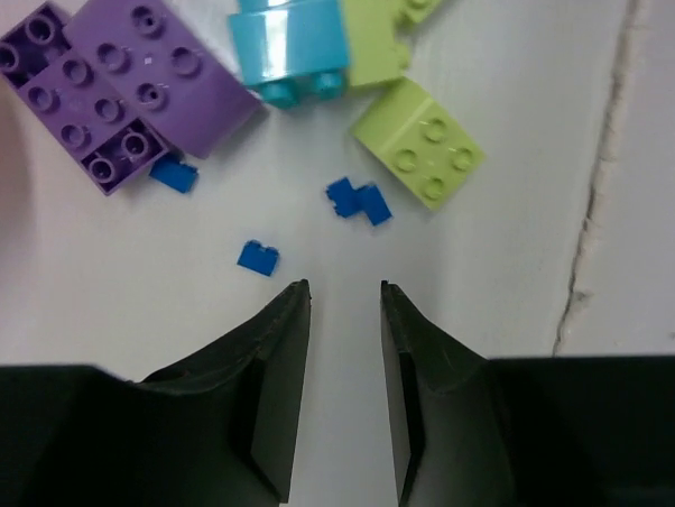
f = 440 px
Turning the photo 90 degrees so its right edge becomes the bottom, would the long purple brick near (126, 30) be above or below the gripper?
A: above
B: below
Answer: A
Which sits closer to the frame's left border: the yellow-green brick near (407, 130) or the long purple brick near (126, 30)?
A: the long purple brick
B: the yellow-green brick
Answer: A
